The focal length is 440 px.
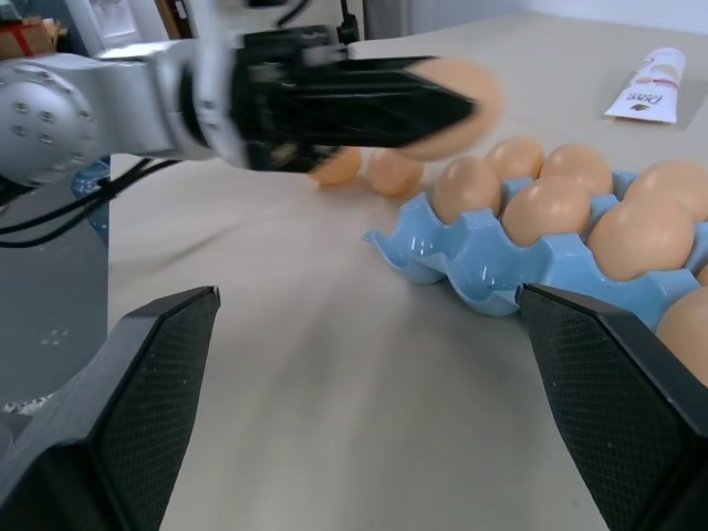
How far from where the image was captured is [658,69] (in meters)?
0.45

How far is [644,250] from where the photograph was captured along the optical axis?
0.20m

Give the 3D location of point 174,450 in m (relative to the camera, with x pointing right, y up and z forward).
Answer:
(-0.030, -0.032, 0.075)

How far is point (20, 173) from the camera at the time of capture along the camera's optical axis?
0.785ft

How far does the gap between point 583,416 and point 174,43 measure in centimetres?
24.1

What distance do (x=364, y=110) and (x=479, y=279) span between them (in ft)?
0.36

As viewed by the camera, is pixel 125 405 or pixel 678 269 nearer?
pixel 125 405

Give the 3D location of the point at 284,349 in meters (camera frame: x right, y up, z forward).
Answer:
(-0.032, -0.044, 0.230)

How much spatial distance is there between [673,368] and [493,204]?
21.1 centimetres

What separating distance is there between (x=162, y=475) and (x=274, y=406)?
0.14 m

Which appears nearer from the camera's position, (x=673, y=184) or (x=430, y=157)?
(x=430, y=157)

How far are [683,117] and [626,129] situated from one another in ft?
0.19

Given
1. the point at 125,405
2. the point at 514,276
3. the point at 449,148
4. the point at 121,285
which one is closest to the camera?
the point at 125,405

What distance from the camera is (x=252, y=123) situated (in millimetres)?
202

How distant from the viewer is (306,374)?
0.704 ft

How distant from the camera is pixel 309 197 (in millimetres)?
356

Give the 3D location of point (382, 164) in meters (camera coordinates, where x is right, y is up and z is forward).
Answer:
(0.027, 0.076, 0.329)

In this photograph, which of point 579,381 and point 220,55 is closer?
point 579,381

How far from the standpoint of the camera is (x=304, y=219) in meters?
0.33

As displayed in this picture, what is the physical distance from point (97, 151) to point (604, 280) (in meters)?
0.28

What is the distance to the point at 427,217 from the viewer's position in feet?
0.89

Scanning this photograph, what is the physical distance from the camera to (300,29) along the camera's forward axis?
20.1 centimetres

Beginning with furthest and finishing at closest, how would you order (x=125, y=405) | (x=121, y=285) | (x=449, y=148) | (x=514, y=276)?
1. (x=121, y=285)
2. (x=514, y=276)
3. (x=449, y=148)
4. (x=125, y=405)
